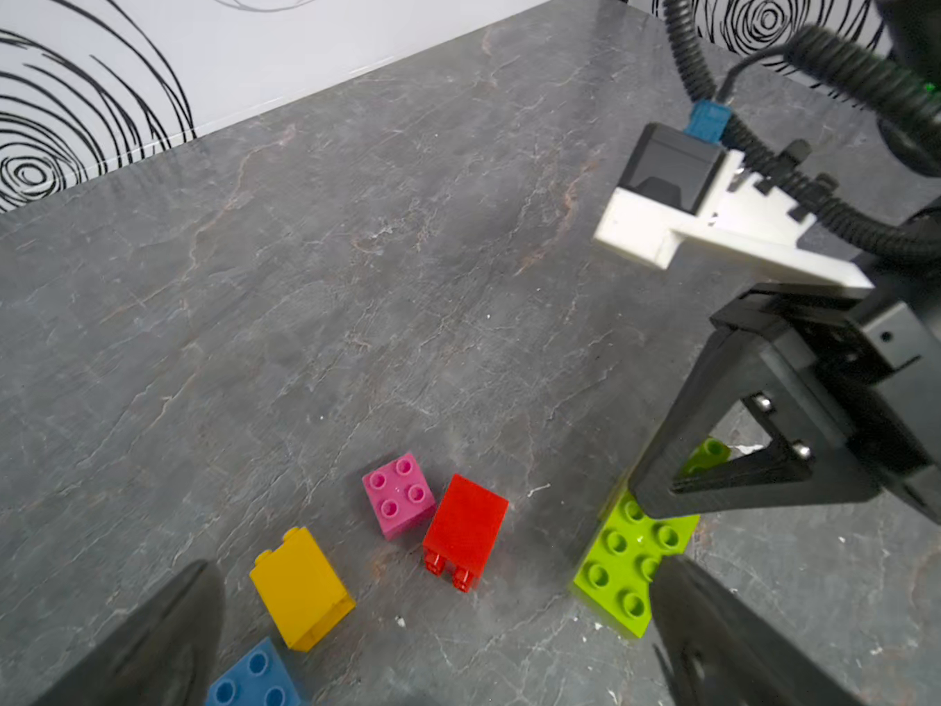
Moving the red brick seen at <467, 530> toward the yellow brick seen at <301, 588>: is that a move to the left or to the right in this view?
=> left
What camera-frame translation would place the blue brick seen at <251, 697> exactly where the red brick seen at <467, 530> is (left/right, up/down, forward/back)? [centimetres] No need to be exact.
=> 10 cm to the right, then 6 cm up, then 3 cm forward
Determine if the blue brick seen at <251, 697> sits right or left of the pink brick seen at <397, 494> in the picture.
=> left
The blue brick seen at <251, 697> is the goal: which vertical direction on screen gets the pink brick seen at <397, 494> there?
=> down
Looking at the frame, which way is the yellow brick seen at <301, 588> from the blue brick seen at <251, 697>, up or down?
=> up
Is the pink brick seen at <397, 494> more than 7.4 cm wide from edge to edge? Answer yes or no.
=> no
